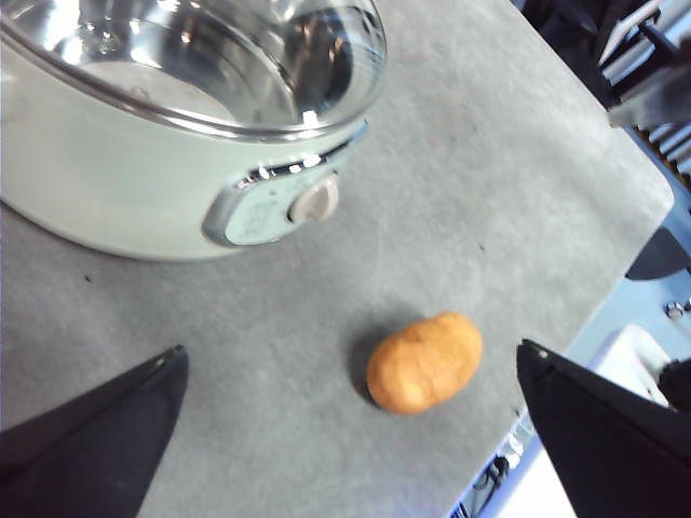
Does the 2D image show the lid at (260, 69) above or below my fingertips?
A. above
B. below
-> A
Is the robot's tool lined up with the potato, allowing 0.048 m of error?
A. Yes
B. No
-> B
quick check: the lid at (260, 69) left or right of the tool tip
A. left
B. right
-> A
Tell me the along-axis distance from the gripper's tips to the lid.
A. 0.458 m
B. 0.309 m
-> B
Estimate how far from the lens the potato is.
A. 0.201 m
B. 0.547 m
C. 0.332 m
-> C
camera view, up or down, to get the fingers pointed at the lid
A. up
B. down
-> A
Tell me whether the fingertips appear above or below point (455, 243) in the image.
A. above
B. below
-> B
